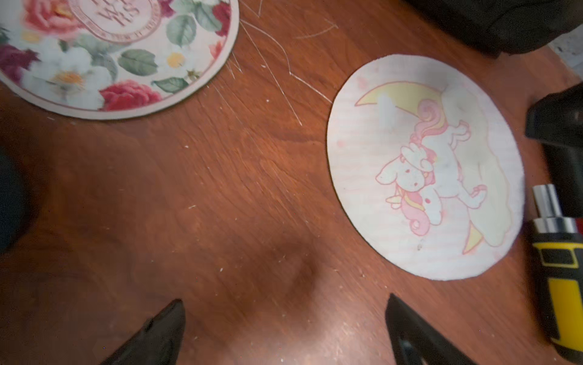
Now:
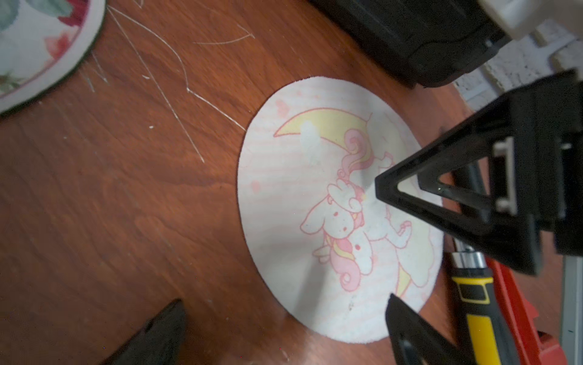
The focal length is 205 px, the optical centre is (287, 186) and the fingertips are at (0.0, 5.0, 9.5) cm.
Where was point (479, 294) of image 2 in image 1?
[565, 258]
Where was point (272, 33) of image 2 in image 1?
[352, 22]
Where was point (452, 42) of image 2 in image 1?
[544, 4]
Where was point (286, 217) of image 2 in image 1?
[364, 169]
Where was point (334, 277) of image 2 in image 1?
[404, 221]
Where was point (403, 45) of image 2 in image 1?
[483, 14]
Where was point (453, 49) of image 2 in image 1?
[545, 10]
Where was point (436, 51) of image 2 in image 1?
[524, 15]
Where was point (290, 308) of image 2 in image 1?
[367, 238]
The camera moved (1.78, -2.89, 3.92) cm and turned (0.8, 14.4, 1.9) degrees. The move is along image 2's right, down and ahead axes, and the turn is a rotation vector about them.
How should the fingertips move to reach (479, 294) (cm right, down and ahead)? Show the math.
Same point in image 1: (565, 258)
Lens distortion: small
With the camera's turn undone = (565, 258) rotated by (-0.8, -14.4, -1.9) degrees = (456, 237)
Disparity in y = 237 - 294 = -57 px
Pixels from centre = 237 - 186 = 51 px
Depth = (focal length * move down - pixels from centre * move ahead) / disparity = (205 * (-2.89) - 51 * 3.92) / (-57) = (-592.45 - 199.92) / (-57) = -792.37 / (-57) = 13.9 cm
Right of the camera ≈ 13.1 cm
Down from the camera ≈ 6.9 cm
From the fingertips = (right, down, depth) - fingertips = (13.1, 6.9, 13.9) - (0.0, 5.0, 9.5) = (13.1, 1.9, 4.4) cm
Between the fingers? no
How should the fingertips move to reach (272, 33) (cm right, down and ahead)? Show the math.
Same point in image 1: (352, 22)
Lens distortion: small
With the camera's turn undone = (352, 22) rotated by (-0.8, -14.4, -1.9) degrees = (293, 32)
Disparity in x = 293 - 272 = 21 px
Pixels from centre = 293 - 287 = 6 px
Depth = (focal length * move right - pixels from centre * move ahead) / disparity = (205 * 1.78 - 6 * 3.92) / 21 = (364.9 - 23.52) / 21 = 341.38 / 21 = 16.3 cm
Right of the camera ≈ -1.2 cm
Down from the camera ≈ -11.4 cm
From the fingertips = (right, down, depth) - fingertips = (-1.2, -11.4, 16.3) - (0.0, 5.0, 9.5) = (-1.2, -16.4, 6.8) cm
Between the fingers? no
